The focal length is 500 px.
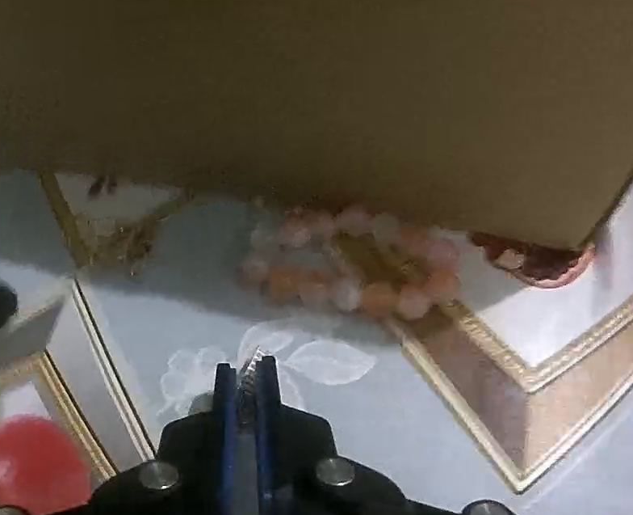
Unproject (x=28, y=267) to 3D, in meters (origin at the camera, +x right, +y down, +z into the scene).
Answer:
(-0.106, 0.004, 0.162)

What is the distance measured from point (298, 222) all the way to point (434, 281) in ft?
0.154

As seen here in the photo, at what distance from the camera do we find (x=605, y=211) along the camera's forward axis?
12.3 cm

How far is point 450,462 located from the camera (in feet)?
0.396

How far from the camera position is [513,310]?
13.9 cm

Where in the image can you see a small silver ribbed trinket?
(252, 366)

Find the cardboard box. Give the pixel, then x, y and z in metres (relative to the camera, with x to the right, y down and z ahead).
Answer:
(287, 45), at (-0.005, -0.046, 0.101)

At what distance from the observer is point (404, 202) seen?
146 millimetres

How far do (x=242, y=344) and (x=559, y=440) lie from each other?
0.314 feet

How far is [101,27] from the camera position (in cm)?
10.4

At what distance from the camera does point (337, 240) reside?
0.156m

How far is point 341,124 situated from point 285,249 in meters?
0.048

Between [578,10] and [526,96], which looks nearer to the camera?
[578,10]

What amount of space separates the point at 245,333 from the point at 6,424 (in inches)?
3.38

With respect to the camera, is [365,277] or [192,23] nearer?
[192,23]

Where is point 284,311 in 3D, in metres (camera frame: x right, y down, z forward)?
(-0.009, 0.016, 0.146)

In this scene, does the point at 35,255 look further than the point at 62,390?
Yes

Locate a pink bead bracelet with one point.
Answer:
(352, 276)

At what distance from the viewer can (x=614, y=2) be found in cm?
7.0

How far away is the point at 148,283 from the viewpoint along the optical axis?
0.154 meters
